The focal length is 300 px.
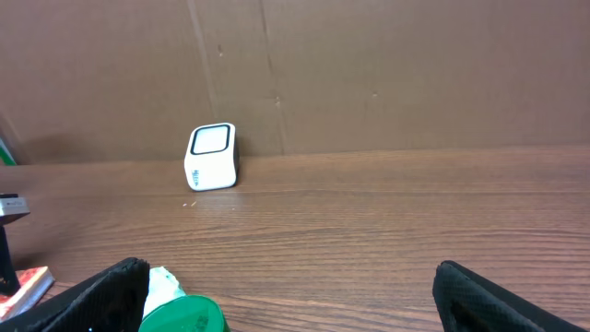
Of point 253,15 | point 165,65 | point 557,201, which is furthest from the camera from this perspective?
point 165,65

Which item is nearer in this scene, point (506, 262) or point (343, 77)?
point (506, 262)

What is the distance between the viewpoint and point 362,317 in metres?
0.28

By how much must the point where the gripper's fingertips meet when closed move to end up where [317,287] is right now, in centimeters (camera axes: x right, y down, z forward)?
(2.7, 9.6, 22.4)

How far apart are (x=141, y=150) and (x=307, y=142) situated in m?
0.43

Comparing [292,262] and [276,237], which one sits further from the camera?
[276,237]

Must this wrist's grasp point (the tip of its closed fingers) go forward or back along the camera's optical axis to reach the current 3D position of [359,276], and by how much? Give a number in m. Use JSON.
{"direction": "forward", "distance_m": 0.230}

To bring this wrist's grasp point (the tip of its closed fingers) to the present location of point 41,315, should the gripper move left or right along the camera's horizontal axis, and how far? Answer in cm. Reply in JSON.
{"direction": "left", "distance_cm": 5.0}

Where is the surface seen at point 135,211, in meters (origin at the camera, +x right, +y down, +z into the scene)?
(-0.271, 0.081, 0.516)

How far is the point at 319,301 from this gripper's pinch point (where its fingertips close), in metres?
0.23

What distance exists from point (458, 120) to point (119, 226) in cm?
61.9

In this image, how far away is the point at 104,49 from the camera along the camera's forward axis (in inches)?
25.78

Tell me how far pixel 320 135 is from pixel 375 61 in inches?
6.96

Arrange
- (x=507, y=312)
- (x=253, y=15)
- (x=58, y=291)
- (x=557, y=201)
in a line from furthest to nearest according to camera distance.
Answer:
(x=253, y=15)
(x=557, y=201)
(x=58, y=291)
(x=507, y=312)

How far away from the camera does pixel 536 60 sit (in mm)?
485

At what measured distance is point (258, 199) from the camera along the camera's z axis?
0.50m

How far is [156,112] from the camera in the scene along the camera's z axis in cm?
69.0

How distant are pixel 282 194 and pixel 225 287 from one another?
0.654 feet

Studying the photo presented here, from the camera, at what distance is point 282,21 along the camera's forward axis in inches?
21.46

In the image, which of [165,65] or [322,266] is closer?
[322,266]

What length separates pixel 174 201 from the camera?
1.737ft

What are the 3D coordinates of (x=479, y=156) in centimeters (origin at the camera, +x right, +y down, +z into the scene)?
(33.9, -1.5, 53.7)

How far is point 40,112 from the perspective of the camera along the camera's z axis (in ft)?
2.56

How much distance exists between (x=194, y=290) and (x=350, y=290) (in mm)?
173

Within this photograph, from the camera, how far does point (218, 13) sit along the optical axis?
1.850 feet

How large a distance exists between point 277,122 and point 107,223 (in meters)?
0.36

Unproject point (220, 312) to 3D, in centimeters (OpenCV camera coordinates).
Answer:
(-5.0, 10.2, 20.6)
